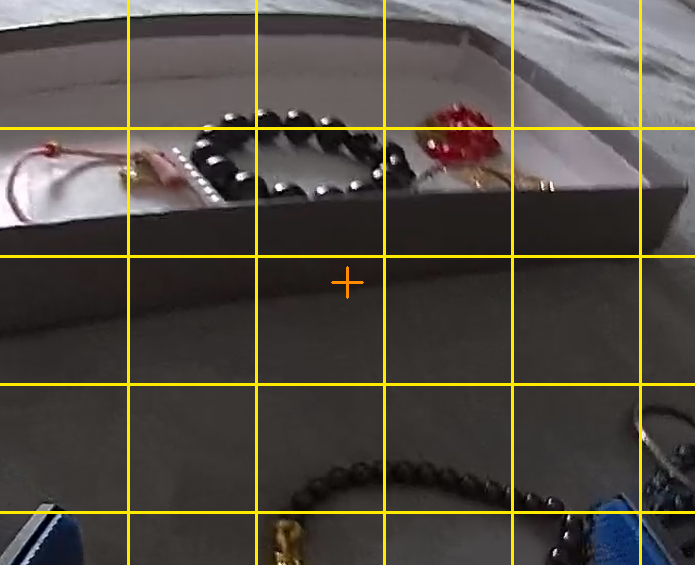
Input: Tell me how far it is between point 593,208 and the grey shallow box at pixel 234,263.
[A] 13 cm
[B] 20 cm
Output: A
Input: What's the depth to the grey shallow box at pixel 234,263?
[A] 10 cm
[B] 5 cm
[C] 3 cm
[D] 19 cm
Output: D
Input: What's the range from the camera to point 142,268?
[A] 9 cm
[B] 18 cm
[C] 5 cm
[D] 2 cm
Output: B
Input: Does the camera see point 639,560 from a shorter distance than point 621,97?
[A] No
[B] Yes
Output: B
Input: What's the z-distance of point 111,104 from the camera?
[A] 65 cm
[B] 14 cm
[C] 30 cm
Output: C
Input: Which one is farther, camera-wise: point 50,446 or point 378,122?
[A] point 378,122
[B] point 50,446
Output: A
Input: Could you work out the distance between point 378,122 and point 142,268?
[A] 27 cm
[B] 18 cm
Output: B
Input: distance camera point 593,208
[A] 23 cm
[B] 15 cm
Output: A
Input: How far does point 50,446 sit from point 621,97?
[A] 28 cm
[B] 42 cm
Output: B
